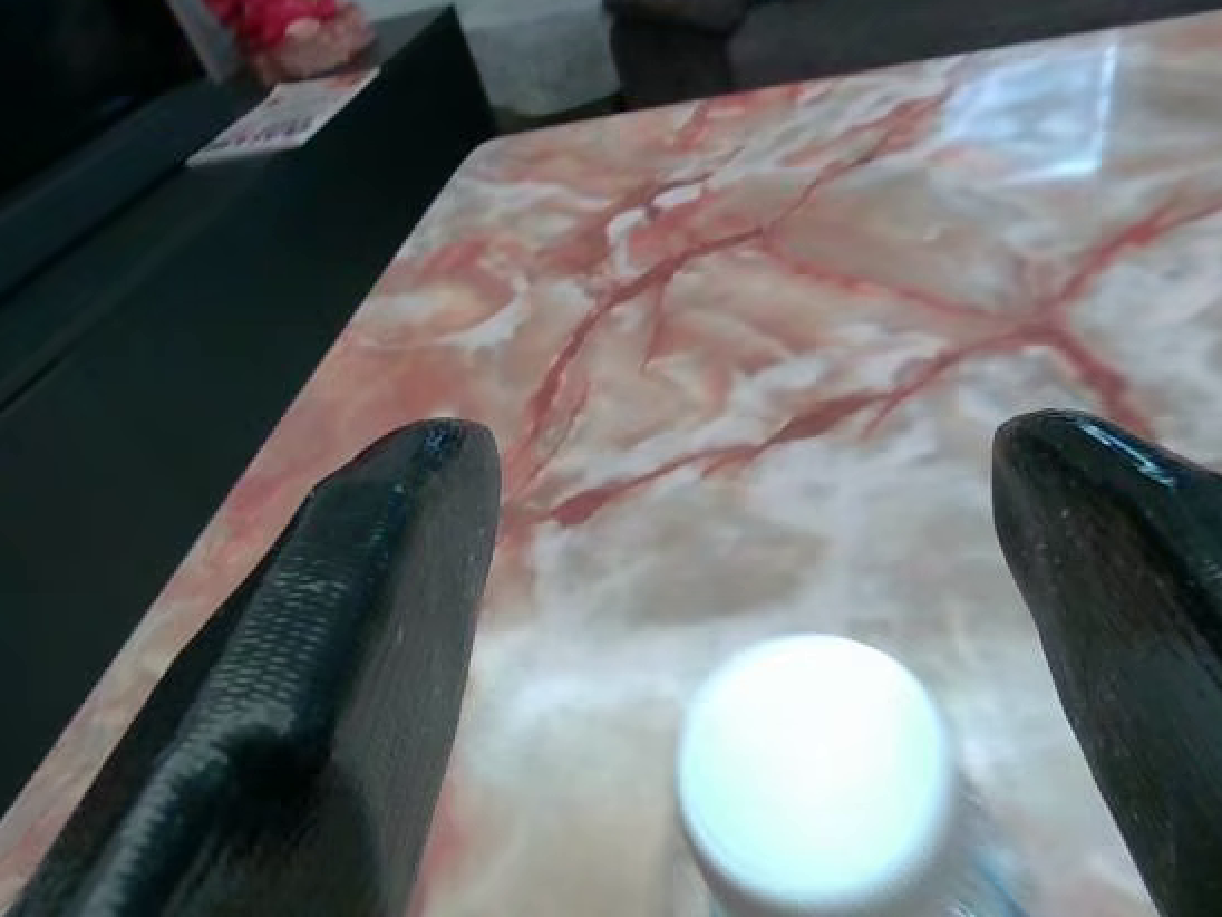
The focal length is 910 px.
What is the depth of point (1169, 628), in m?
0.07
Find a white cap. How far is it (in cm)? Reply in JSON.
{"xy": [819, 788], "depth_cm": 8.9}
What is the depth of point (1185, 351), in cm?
31.6
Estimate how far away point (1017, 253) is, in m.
0.39
